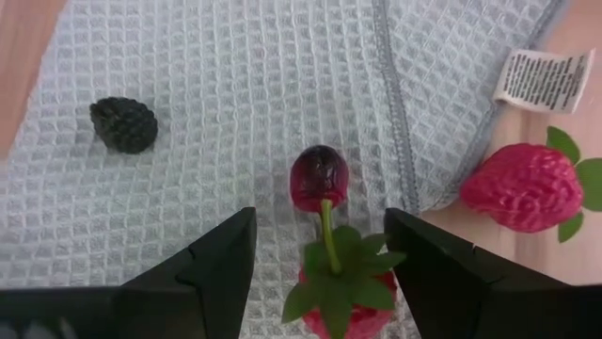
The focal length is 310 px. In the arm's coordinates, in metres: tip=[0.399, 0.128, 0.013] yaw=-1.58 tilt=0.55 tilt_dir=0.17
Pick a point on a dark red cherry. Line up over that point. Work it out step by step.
Dark red cherry: at (320, 176)
Going straight down, the gripper lands at: (329, 220)
Offset right in the picture ≈ -0.002 m
Offset up in the picture ≈ 0.014 m
Picture right, in the arm's axes = (cos(yaw), sin(yaw)) = (cos(-1.58), sin(-1.58)) = (-0.009, -1.000)
Picture up, in the arm's axes = (-sin(yaw), cos(yaw)) = (1.000, -0.009)
Move = offset right · picture right + offset up · picture up = -0.002 · (-0.009, -1.000) + 0.014 · (1.000, -0.009) = (0.014, 0.002) m
Target = tip + move = (0.399, 0.128) + (0.014, 0.002) = (0.413, 0.130) m
Length of the move = √(0.014² + 0.002²) = 0.014 m
Lined up before the move (within 0.02 m)? 0.014 < 0.02, so yes
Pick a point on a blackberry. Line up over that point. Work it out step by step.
Blackberry: at (123, 124)
Going straight down, the gripper lands at: (329, 220)
Offset right in the picture ≈ -0.077 m
Offset up in the picture ≈ 0.035 m
Picture right, in the arm's axes = (cos(yaw), sin(yaw)) = (cos(-1.58), sin(-1.58)) = (-0.009, -1.000)
Picture up, in the arm's axes = (-sin(yaw), cos(yaw)) = (1.000, -0.009)
Move = offset right · picture right + offset up · picture up = -0.077 · (-0.009, -1.000) + 0.035 · (1.000, -0.009) = (0.036, 0.077) m
Target = tip + move = (0.399, 0.128) + (0.036, 0.077) = (0.435, 0.205) m
Length of the move = √(0.036² + 0.077²) = 0.085 m
Lined up before the move (within 0.02 m)? 0.085 ≥ 0.02, so no
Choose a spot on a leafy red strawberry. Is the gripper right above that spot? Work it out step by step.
Leafy red strawberry: at (335, 306)
Going straight down, the gripper lands at: (329, 220)
Offset right in the picture ≈ 0.002 m
Offset up in the picture ≈ -0.024 m
Picture right, in the arm's axes = (cos(yaw), sin(yaw)) = (cos(-1.58), sin(-1.58)) = (-0.009, -1.000)
Picture up, in the arm's axes = (-sin(yaw), cos(yaw)) = (1.000, -0.009)
Move = offset right · picture right + offset up · picture up = 0.002 · (-0.009, -1.000) + (-0.024) · (1.000, -0.009) = (-0.024, -0.002) m
Target = tip + move = (0.399, 0.128) + (-0.024, -0.002) = (0.375, 0.126) m
Length of the move = √((-0.024)² + (-0.002)²) = 0.024 m
Lined up (within 0.02 m)? 0.024 ≥ 0.02, so no
